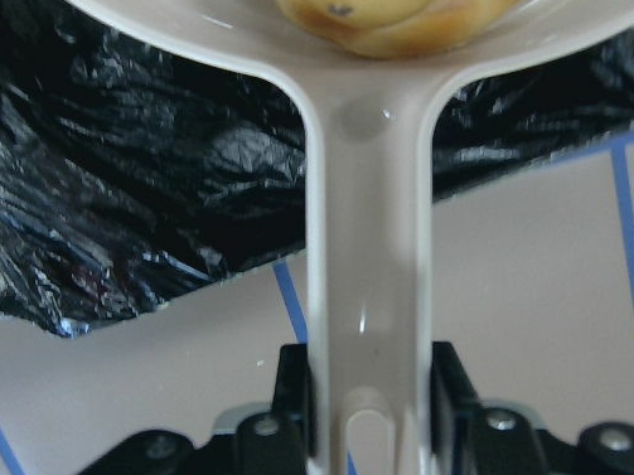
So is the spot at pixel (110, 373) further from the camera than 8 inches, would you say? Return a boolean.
True

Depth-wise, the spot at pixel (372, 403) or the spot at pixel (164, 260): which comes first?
The spot at pixel (372, 403)

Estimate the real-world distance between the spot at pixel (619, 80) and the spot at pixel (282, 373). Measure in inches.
Roughly 9 inches

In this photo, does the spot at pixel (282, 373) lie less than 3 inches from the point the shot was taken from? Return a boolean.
False

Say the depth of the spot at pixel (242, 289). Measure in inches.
Roughly 16 inches

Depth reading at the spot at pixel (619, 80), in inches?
Roughly 11 inches

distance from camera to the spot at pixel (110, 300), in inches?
Roughly 12 inches

